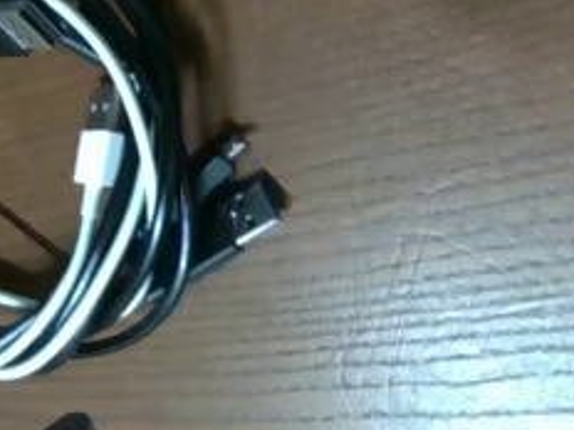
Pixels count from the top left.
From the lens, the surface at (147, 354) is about 23 centimetres away.
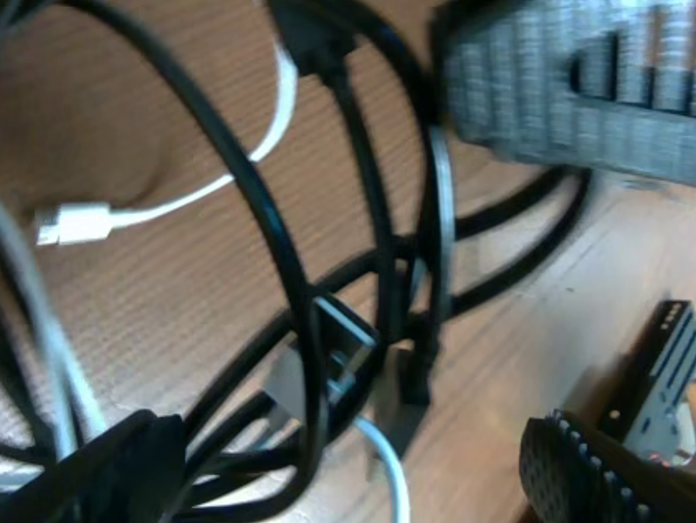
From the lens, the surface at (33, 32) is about 19 centimetres away.
